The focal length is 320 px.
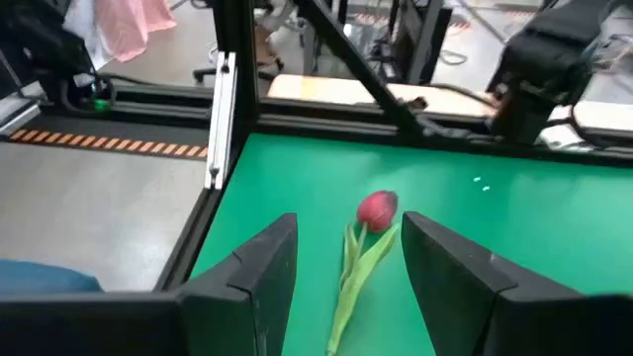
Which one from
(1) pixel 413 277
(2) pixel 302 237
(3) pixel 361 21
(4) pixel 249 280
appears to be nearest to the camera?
(4) pixel 249 280

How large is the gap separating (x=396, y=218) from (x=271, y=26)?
6.704 feet

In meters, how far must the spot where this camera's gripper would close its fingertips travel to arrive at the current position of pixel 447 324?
0.043

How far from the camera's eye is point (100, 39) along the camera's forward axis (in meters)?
2.410

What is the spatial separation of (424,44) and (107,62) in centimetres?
236.0

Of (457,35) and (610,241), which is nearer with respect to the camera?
(610,241)

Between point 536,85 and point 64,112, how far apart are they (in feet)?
1.977

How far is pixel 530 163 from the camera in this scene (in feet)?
1.336

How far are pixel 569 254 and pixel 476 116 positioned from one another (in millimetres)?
219

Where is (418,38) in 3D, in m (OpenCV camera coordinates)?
(0.519, -0.685, 1.593)

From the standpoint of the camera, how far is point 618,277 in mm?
287

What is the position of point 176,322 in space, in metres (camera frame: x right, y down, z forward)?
(-0.015, 0.016, 0.035)

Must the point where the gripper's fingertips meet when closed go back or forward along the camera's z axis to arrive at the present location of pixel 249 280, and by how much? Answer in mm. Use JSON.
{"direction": "back", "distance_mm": 46}

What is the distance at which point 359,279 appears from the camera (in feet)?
0.838

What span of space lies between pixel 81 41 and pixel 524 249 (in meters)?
0.559

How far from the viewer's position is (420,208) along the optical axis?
1.109ft

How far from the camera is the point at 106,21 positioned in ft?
7.716

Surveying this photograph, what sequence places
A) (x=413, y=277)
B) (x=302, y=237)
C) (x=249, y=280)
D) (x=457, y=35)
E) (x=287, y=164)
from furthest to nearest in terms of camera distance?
(x=457, y=35)
(x=287, y=164)
(x=302, y=237)
(x=413, y=277)
(x=249, y=280)

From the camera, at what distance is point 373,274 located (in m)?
0.277

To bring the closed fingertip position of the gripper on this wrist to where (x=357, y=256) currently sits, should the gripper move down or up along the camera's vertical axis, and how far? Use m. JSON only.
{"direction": "down", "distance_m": 0.051}

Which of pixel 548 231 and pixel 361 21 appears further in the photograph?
pixel 361 21

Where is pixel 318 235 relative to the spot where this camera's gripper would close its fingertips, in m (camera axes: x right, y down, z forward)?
(-0.007, 0.039, 0.195)

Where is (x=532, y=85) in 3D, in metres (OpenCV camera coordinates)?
(0.250, -0.103, 0.366)

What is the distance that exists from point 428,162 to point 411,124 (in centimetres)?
5.3

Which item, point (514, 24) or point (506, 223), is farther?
point (514, 24)

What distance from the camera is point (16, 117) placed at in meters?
0.423

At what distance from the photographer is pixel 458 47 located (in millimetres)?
2944
